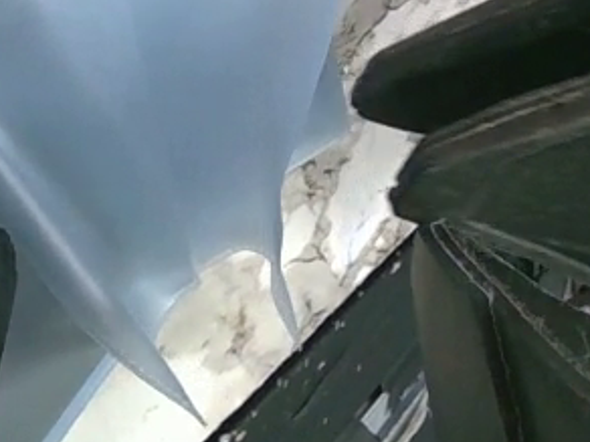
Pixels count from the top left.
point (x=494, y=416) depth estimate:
11 cm
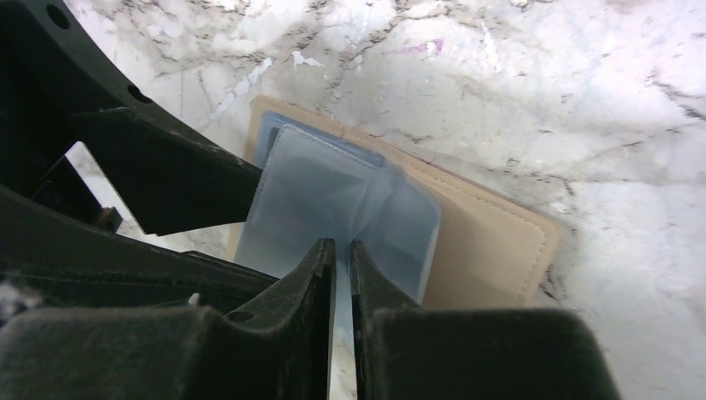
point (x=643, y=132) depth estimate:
11 cm
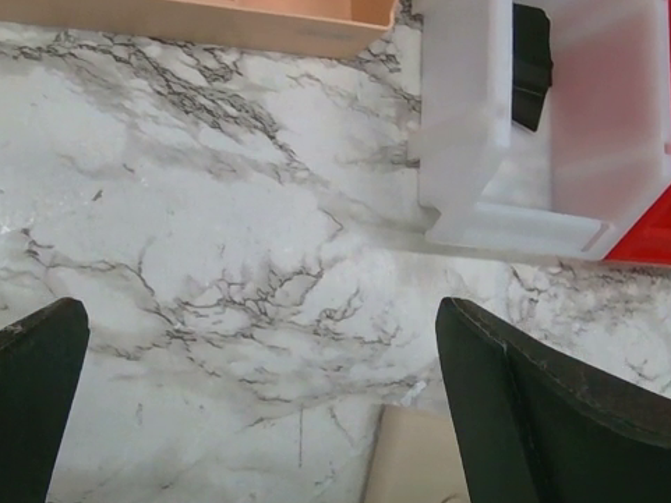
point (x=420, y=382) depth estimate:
34 cm
